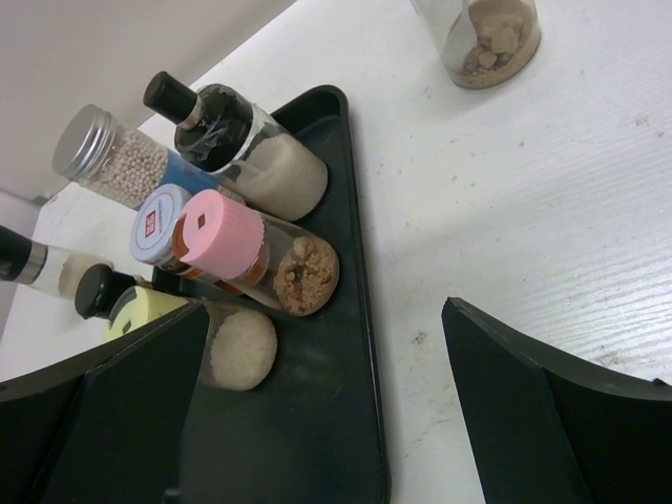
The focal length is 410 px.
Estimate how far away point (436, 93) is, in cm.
31.2
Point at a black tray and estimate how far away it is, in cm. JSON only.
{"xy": [297, 440], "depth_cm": 27.7}
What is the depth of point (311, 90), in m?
0.363
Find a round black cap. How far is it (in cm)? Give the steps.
Pixel: (166, 97)
Opposite edges: (160, 112), (180, 82)
Span in the image = √((180 − 160)² + (112 − 82)²) = 36 px
Actual span ≈ 2.3 cm
Depth = focal length × actual span ÷ span in the image = 410 × 2.3 ÷ 36 = 26.2 cm
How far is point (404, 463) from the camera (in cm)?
23.2
